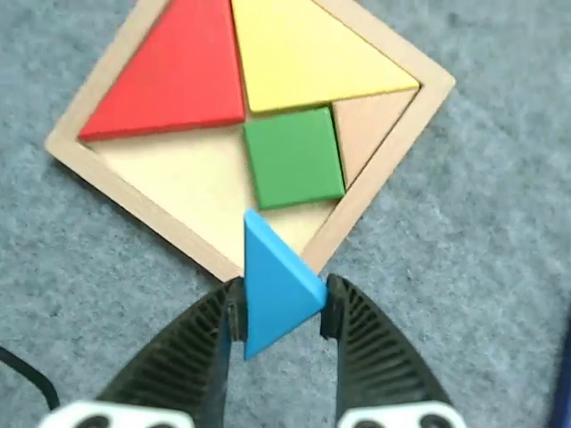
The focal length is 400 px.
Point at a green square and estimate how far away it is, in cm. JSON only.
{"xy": [293, 158], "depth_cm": 16.0}
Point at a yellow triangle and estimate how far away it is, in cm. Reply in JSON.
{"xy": [309, 49], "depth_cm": 15.8}
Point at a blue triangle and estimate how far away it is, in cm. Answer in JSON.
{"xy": [273, 286], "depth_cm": 11.2}
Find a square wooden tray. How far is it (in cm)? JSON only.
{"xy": [144, 209], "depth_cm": 16.3}
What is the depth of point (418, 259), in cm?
17.2
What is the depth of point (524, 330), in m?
0.172
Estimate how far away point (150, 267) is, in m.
0.174
